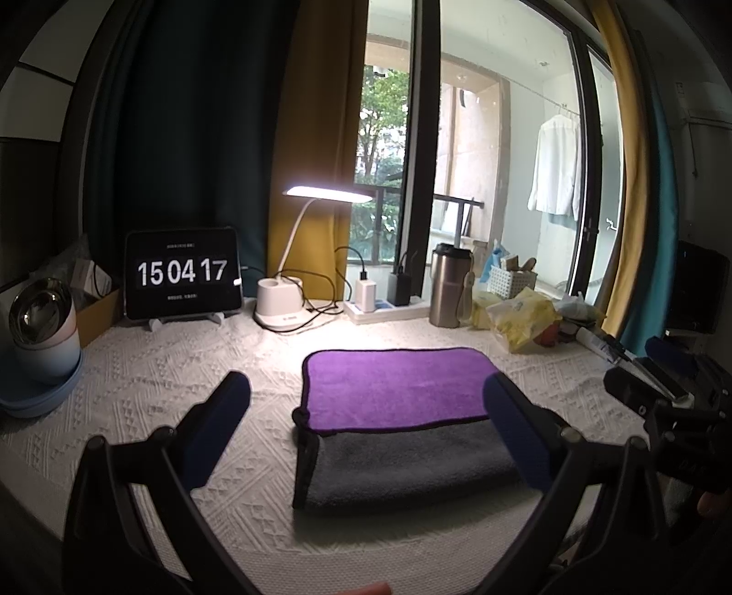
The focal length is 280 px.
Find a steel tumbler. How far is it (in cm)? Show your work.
Position in the image: (449, 286)
Edge pixels: (446, 328), (453, 245)
Size in pixels = √((453 - 446)² + (328 - 245)²) = 83 px
True size ≈ 17.0 cm
Distance from the camera = focal length × true size / size in pixels = 280 × 17.0 / 83 = 57.3 cm
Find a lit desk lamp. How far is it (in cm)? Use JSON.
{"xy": [284, 302], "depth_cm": 52.8}
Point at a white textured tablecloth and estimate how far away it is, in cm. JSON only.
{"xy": [174, 389], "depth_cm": 28.2}
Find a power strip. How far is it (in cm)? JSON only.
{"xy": [389, 309], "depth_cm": 57.7}
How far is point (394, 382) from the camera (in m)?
0.36
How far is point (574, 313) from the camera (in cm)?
49.8
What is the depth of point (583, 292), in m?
0.98
